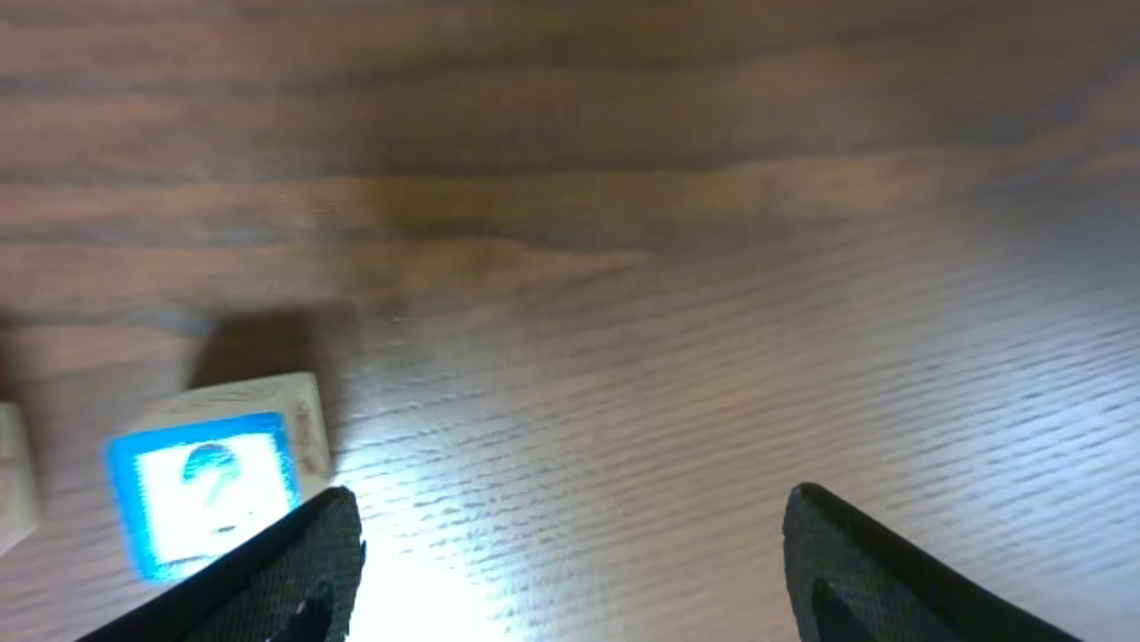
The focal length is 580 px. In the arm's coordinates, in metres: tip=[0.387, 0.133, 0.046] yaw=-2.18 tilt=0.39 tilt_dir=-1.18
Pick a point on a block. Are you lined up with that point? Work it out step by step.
Block: pixel (219, 462)
Where the gripper would land: (516, 431)
Offset right in the picture ≈ -0.059 m
Offset up in the picture ≈ 0.006 m (measured parallel to the ground, though from here the point appears below the landing spot)
Picture right, in the arm's axes = (cos(yaw), sin(yaw)) = (cos(-2.18), sin(-2.18)) = (-0.572, -0.820)
Picture up, in the arm's axes = (-sin(yaw), cos(yaw)) = (0.820, -0.572)
Move = offset right × picture right + offset up × picture up = -0.059 × (-0.572, -0.820) + 0.006 × (0.820, -0.572) = (0.039, 0.045) m
Target = tip + move = (0.387, 0.133) + (0.039, 0.045) = (0.426, 0.178) m
Distance to move = √(0.039² + 0.045²) = 0.060 m
Lined up (within 0.02 m)? 0.060 ≥ 0.02, so no
